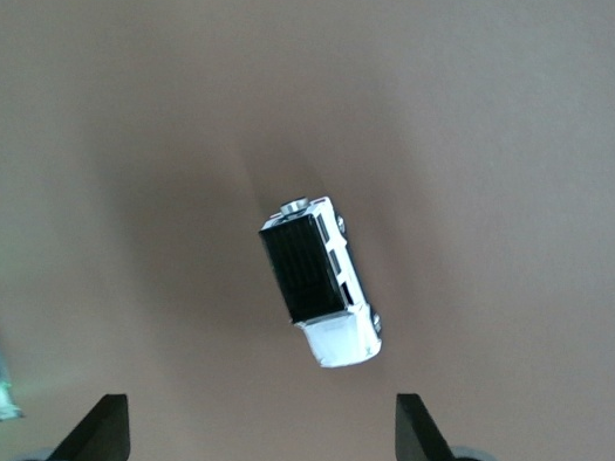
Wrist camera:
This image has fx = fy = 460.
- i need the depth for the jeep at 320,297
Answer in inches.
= 12.1
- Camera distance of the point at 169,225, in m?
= 0.386
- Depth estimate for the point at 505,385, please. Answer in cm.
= 33.3
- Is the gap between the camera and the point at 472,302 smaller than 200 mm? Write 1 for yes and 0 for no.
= 0
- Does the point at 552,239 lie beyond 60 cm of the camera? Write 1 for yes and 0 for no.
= 0
